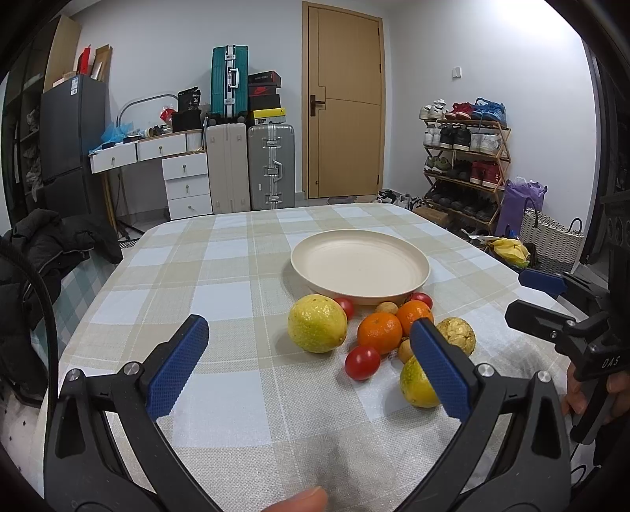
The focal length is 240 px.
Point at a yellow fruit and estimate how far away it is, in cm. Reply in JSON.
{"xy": [318, 322], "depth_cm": 18.9}
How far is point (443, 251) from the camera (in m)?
0.407
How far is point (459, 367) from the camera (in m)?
0.063
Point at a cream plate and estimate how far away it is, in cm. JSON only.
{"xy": [368, 267], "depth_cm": 35.0}
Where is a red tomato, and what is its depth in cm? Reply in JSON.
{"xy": [362, 365], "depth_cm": 17.1}
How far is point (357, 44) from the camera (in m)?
1.876
